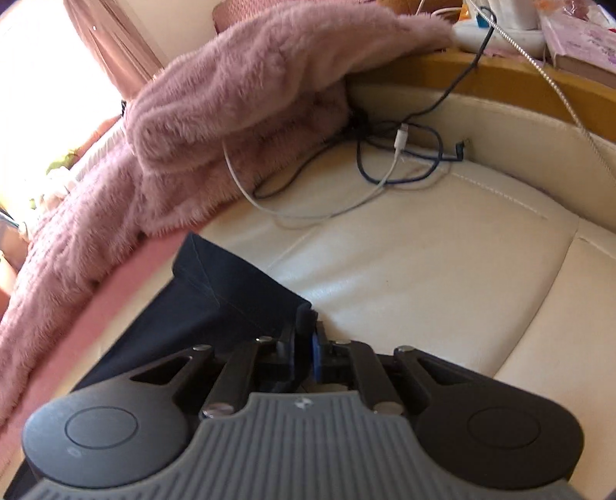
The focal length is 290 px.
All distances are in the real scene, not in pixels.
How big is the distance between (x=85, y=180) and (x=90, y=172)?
22.4 centimetres

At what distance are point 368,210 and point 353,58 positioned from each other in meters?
0.13

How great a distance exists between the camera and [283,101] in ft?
0.76

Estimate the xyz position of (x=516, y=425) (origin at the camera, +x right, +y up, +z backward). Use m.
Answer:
(0.046, -0.036, -0.042)

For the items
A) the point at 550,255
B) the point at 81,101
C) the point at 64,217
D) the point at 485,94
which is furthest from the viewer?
the point at 81,101

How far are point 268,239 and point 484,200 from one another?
0.19 metres

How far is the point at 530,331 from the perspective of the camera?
120 millimetres

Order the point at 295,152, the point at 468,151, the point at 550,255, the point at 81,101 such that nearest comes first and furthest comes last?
the point at 550,255 < the point at 468,151 < the point at 295,152 < the point at 81,101

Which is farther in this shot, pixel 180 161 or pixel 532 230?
pixel 180 161

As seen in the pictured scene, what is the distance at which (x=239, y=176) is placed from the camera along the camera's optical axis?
315mm

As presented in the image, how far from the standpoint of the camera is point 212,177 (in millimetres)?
321

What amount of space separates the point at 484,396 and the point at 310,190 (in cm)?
25.5

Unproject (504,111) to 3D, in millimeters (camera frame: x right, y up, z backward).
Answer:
(163, 122, -172)

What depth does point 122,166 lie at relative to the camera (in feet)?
1.09

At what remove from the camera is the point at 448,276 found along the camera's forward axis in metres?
0.17

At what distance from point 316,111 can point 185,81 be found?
0.509 feet

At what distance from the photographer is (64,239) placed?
378mm

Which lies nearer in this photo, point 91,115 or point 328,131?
point 328,131

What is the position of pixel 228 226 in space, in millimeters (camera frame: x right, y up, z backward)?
(-85, 37, -310)

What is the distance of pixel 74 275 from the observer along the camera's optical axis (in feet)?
1.11

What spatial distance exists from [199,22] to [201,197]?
214.5 centimetres

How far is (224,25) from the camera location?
4.782ft

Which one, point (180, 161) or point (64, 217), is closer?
point (180, 161)
